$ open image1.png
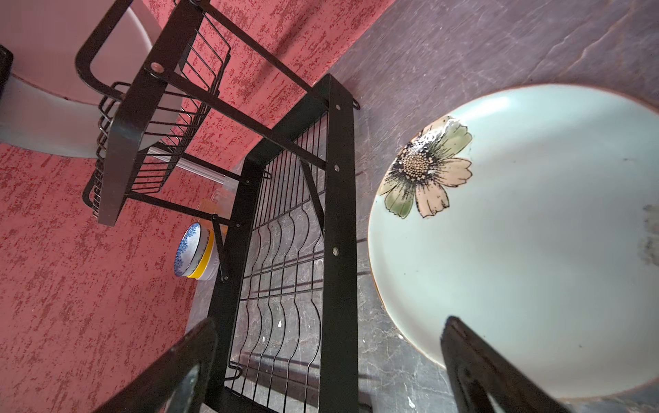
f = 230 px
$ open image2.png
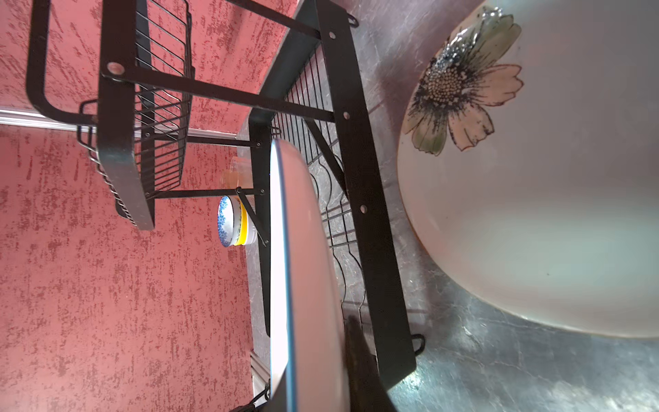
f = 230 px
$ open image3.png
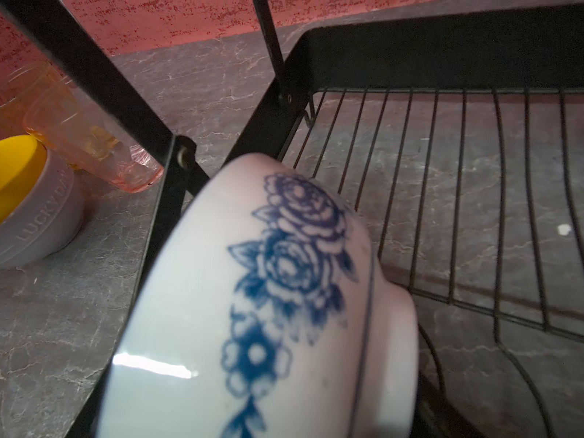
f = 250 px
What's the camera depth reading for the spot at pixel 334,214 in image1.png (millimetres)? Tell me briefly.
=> 259 mm.
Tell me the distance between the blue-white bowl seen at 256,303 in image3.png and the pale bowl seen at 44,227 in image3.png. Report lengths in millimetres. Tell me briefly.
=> About 247 mm, straight-line.
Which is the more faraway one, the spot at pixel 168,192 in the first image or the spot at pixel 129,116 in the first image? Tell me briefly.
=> The spot at pixel 168,192 in the first image, I'd say.
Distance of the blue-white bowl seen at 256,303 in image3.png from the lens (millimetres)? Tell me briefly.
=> Its depth is about 53 mm.
